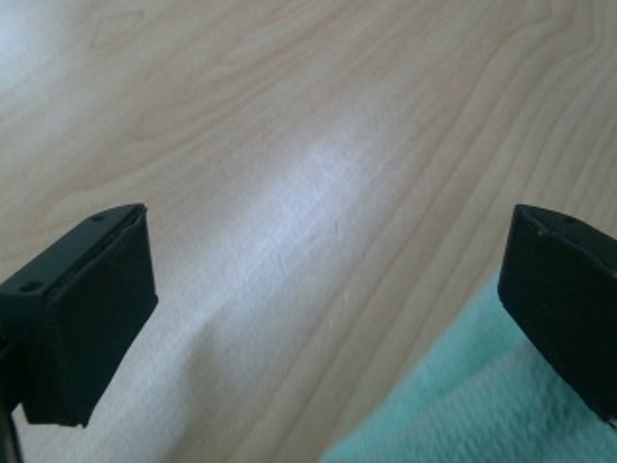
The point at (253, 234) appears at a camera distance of 15.6 centimetres.
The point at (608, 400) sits 7.0 centimetres from the camera.
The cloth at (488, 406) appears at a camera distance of 10.0 centimetres.
